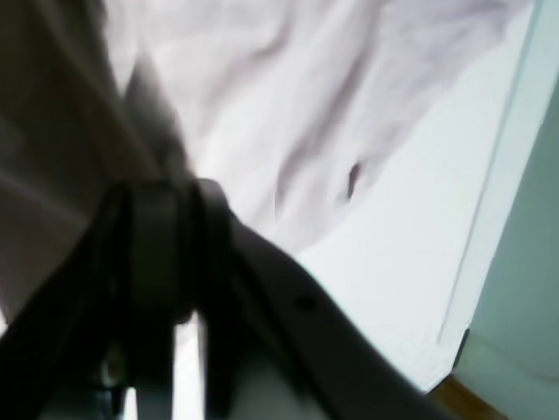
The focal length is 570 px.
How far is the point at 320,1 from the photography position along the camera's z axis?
0.801ft

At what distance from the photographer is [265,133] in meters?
0.266

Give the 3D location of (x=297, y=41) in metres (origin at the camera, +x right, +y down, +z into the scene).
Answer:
(0.006, -0.070, 0.247)

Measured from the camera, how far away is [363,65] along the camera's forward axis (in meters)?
0.292

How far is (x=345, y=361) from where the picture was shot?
0.234 feet

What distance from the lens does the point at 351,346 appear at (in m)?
0.075

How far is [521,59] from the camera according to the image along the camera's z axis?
0.426m

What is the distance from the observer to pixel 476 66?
0.383 m

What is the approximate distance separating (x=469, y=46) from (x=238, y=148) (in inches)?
6.96

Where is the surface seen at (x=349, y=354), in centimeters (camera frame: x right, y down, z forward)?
(0.8, 1.8, 7.2)

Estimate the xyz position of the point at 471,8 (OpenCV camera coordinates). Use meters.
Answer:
(0.100, -0.108, 0.337)

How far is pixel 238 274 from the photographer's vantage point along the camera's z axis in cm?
9.0

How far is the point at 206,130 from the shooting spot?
23.6 cm
